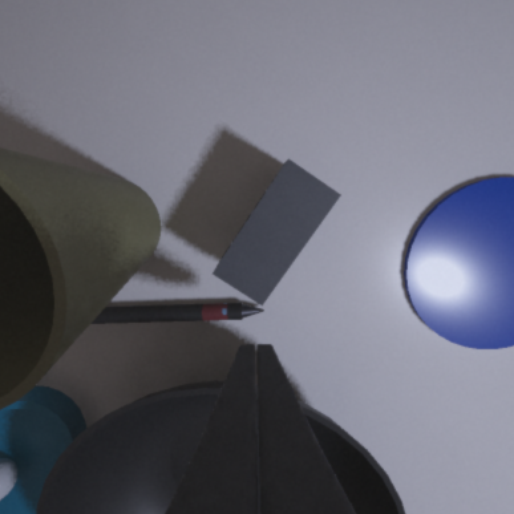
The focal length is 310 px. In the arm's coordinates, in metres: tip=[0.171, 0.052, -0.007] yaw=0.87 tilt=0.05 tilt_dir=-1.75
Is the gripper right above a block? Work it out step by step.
Block: pixel (275, 231)
Going straight down, the gripper lands at: (258, 308)
Gap right in the picture ≈ 0.009 m
Gap up in the picture ≈ 0.050 m
Picture right, in the arm's axes = (cos(yaw), sin(yaw)) = (cos(0.87), sin(0.87)) = (0.645, 0.764)
Picture up, in the arm's axes = (-sin(yaw), cos(yaw)) = (-0.764, 0.645)
Move = gap right × picture right + gap up × picture up = 0.009 × (0.645, 0.764) + 0.050 × (-0.764, 0.645) = (-0.032, 0.039) m
New position = tip + move = (0.171, 0.052) + (-0.032, 0.039) = (0.139, 0.091) m
Distance to move = √((-0.032)² + 0.039²) = 0.050 m
Lined up (within 0.02 m)? 0.050 ≥ 0.02, so no
